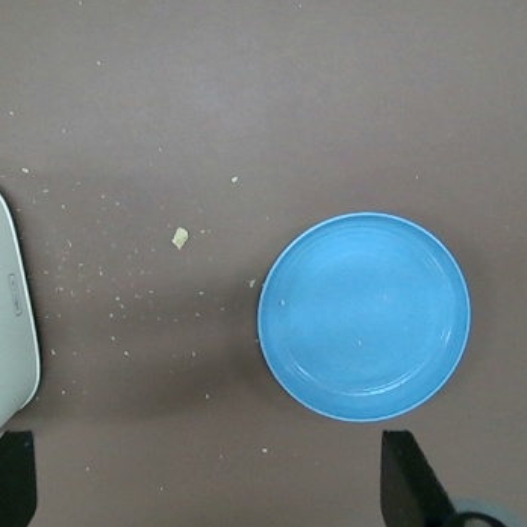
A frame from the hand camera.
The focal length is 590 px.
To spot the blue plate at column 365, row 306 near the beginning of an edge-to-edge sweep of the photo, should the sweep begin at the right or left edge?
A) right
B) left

A) right

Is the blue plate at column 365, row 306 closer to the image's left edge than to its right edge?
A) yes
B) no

B) no

